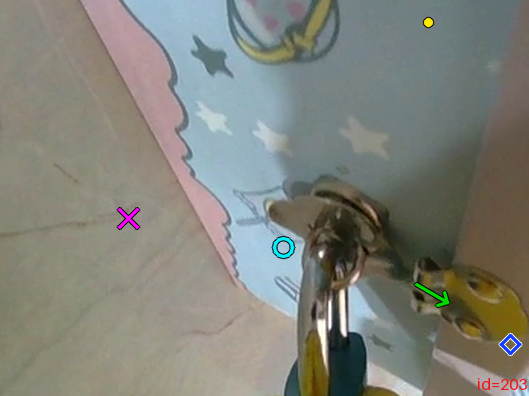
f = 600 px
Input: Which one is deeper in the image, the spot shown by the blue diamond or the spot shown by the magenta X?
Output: The spot shown by the magenta X
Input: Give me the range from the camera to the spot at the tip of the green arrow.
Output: 8.1 cm
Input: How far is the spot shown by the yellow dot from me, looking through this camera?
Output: 4.7 cm
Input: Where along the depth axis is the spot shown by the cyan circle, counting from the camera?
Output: 11.1 cm
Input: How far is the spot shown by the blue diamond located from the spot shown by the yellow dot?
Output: 5.2 cm
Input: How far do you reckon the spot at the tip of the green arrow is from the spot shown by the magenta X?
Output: 6.2 cm
